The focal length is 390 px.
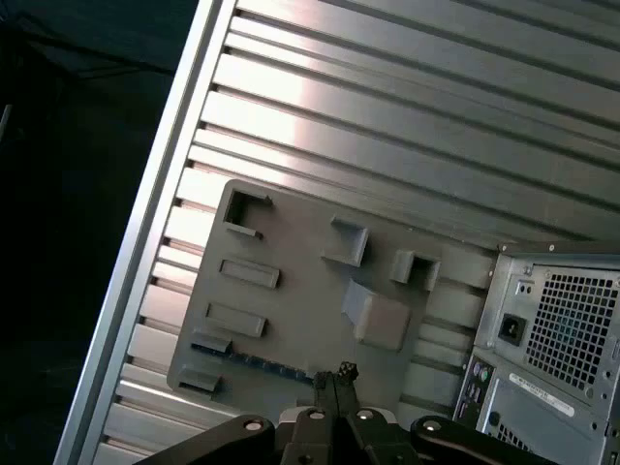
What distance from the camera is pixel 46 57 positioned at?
1210mm

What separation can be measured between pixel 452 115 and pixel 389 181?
0.302ft

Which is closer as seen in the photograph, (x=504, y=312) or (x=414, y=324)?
(x=504, y=312)

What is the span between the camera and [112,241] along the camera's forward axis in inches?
47.13

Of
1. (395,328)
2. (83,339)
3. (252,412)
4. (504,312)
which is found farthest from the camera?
(83,339)

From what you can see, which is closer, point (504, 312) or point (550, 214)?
point (504, 312)

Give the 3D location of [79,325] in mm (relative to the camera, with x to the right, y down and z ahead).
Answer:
(-715, 273, 1190)

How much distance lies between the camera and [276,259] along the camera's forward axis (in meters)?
0.368

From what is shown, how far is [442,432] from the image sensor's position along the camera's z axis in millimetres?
103

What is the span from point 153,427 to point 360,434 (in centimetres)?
34.0

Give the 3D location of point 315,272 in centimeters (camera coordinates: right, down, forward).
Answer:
(0.6, 3.3, 36.8)

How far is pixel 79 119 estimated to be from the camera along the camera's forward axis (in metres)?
1.207

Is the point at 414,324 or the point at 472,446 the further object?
the point at 414,324

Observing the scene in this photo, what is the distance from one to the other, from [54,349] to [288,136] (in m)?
1.205

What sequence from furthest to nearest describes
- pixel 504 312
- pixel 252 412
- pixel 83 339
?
pixel 83 339
pixel 252 412
pixel 504 312

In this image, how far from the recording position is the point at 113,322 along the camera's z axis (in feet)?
1.218

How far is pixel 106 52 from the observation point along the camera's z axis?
1.212 m

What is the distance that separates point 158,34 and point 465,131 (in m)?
1.180

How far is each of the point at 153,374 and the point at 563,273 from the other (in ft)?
1.191

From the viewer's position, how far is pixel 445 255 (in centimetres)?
37.6

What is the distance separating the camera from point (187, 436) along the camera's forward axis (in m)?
0.366

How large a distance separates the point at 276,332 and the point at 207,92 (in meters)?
0.246

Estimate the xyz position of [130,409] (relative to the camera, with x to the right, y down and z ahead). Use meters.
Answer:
(-0.173, 0.166, 0.368)
